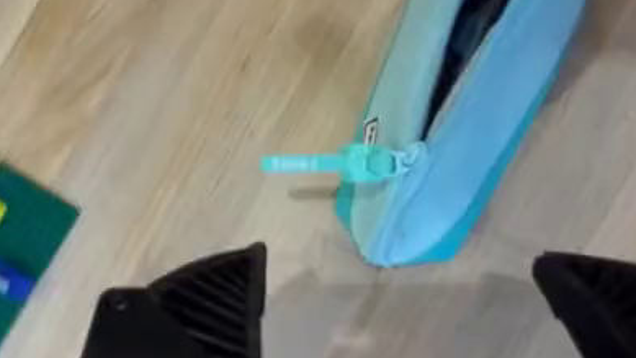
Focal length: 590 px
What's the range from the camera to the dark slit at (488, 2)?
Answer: The dark slit at (488, 2) sits about 32.4 cm away.
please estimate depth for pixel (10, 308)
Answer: 38.3 cm from the camera.
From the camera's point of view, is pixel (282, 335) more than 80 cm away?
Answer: no
